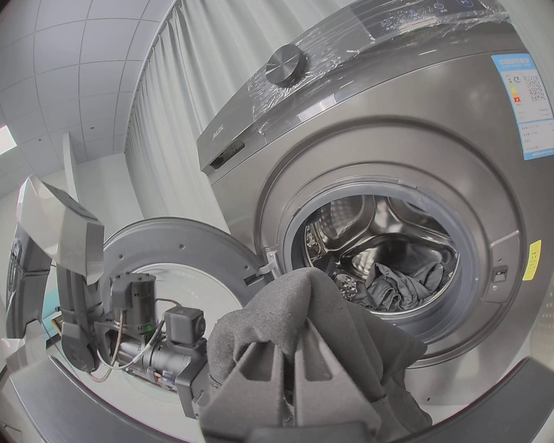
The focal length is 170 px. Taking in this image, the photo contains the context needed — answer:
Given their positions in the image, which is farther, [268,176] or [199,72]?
[199,72]

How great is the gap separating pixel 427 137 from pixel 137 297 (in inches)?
13.93

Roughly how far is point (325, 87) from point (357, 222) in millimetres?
422

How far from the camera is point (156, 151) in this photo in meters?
1.803

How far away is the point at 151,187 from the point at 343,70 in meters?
2.944

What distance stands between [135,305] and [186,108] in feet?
5.027

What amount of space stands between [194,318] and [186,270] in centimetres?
18.3

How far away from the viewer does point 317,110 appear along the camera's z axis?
0.192 metres

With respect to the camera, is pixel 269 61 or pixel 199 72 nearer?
pixel 269 61

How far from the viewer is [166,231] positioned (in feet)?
0.969

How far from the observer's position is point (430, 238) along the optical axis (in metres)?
0.383

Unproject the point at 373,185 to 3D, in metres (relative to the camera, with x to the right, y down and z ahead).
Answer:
(0.117, -0.044, 0.191)

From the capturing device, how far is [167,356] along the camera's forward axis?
132 millimetres

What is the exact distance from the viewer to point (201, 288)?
0.318 metres

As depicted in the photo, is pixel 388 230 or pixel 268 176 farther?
pixel 388 230

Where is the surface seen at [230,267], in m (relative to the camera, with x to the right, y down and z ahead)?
(-0.092, 0.090, 0.328)

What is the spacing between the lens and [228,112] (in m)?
0.287

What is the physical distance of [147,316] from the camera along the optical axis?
15.4 centimetres

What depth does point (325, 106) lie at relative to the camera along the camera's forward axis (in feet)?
0.601

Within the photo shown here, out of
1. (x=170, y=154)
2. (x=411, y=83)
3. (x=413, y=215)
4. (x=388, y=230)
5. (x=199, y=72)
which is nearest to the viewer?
(x=411, y=83)

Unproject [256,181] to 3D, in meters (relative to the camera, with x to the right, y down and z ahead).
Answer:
(-0.037, -0.071, 0.306)

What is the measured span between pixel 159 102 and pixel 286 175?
2.120 metres

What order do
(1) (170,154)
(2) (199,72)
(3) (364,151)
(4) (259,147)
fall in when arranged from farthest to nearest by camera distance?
(1) (170,154), (2) (199,72), (4) (259,147), (3) (364,151)
